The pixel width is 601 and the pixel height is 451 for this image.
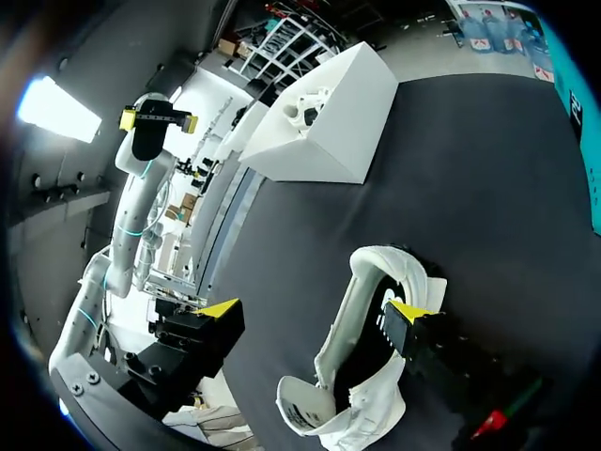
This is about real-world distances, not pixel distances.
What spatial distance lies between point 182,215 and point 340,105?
13.843ft

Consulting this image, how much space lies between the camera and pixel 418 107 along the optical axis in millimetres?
290

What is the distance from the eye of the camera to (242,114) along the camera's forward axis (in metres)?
3.205

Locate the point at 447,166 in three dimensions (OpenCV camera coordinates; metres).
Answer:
(0.190, -0.092, 0.226)

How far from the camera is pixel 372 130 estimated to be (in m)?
0.321

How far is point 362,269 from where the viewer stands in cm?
17.4

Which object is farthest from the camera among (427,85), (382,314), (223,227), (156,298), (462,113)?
(156,298)

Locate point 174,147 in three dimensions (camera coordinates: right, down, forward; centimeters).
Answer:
(-294.8, -174.6, 309.8)

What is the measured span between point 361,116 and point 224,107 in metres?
3.813

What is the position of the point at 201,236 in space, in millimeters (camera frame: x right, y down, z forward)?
(-909, 41, 1400)

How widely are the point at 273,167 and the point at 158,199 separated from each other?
2.034 m

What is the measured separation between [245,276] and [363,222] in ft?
1.324

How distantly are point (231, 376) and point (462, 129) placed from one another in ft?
2.640

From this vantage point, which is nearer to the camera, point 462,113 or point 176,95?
point 462,113

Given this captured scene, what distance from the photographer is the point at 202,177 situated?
313.4cm

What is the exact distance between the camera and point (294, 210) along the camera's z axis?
0.473 meters

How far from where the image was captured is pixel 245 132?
110.5cm

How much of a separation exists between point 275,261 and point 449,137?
438mm

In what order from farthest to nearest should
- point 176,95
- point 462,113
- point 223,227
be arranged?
point 176,95
point 223,227
point 462,113

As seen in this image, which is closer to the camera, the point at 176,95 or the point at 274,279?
the point at 274,279

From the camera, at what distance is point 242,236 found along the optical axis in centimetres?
67.2

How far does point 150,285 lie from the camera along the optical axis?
1.356 m

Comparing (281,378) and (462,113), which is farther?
(281,378)
